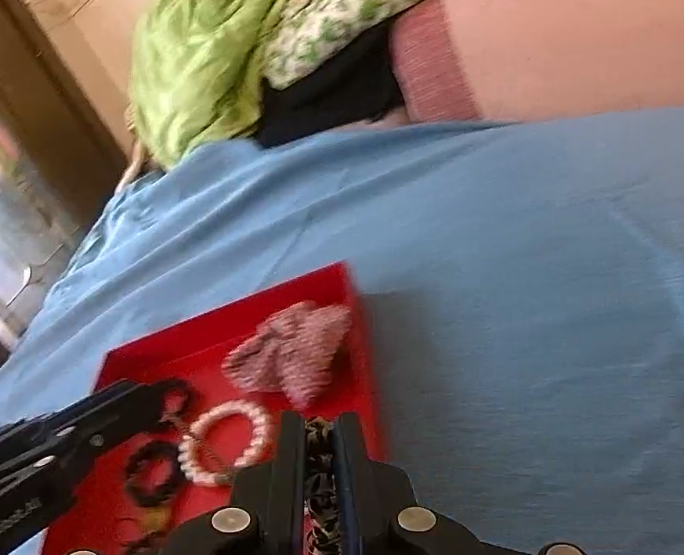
Of pixel [448, 4] and pixel [96, 198], the one sitting further away is pixel [96, 198].
Between pixel [27, 480] and pixel [470, 85], the greater distance from the camera belongs to pixel [470, 85].
Pixel [442, 95] sits 0.57 m from the camera.
The real-world distance between pixel [448, 4] and pixel [27, 480] is approximately 0.61 m.
